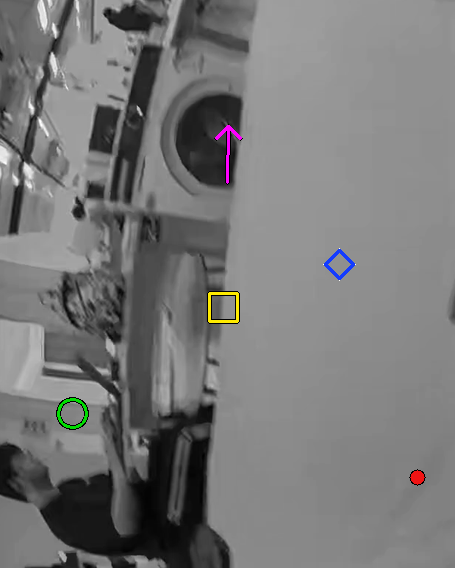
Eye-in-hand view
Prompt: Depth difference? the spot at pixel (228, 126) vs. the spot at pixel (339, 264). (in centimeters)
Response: 97 cm.

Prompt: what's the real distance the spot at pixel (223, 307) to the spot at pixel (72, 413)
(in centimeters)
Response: 610 cm.

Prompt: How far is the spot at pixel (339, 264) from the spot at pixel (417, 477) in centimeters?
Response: 26 cm.

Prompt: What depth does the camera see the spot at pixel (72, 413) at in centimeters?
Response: 620 cm.

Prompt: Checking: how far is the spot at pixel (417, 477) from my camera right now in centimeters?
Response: 35 cm.

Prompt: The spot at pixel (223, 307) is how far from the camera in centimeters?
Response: 95 cm.

